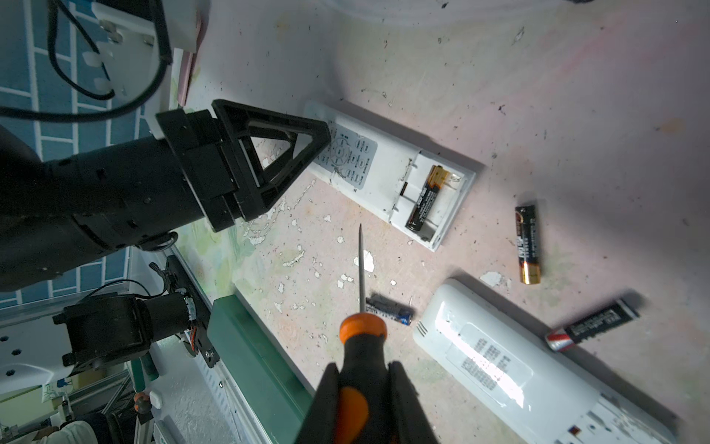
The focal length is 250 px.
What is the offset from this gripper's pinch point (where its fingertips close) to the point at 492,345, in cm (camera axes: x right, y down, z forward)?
(8.1, 1.4, 5.9)

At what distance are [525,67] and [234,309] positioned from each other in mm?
373

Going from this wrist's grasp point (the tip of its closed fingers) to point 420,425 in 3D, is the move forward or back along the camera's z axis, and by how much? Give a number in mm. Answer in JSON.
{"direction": "back", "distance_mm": 38}

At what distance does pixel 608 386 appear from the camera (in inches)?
5.42

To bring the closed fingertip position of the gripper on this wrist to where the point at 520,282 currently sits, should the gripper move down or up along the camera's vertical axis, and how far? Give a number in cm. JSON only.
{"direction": "up", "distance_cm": 2.1}

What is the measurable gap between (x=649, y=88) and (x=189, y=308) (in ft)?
1.744

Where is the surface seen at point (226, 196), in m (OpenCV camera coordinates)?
(-0.080, -0.020, 0.148)

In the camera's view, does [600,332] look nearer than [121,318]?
Yes

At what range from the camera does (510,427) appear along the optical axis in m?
0.155

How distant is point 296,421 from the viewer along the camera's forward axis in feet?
0.859

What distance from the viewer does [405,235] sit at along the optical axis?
196 millimetres

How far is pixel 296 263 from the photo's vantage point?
10.75 inches

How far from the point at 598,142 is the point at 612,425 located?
0.137m

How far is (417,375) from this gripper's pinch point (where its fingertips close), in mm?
133

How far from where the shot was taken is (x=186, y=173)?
13.4cm

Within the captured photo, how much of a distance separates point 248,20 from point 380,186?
24.7 cm

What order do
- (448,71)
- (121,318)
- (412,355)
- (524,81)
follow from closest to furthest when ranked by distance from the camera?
(524,81) < (448,71) < (412,355) < (121,318)

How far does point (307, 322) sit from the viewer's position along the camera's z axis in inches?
10.74

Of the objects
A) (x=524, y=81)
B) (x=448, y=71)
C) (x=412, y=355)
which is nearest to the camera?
(x=524, y=81)

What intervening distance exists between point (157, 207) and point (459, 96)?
7.58 inches

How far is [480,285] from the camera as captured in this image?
170 mm

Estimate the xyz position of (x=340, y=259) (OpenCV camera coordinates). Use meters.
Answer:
(-0.020, 0.024, 0.236)

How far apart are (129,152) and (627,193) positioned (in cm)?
26.3

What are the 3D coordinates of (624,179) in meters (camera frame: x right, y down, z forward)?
(0.132, -0.026, 0.126)

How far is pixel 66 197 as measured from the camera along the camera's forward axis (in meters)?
0.119

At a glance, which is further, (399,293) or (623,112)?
(399,293)

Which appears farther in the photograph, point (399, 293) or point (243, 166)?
point (399, 293)
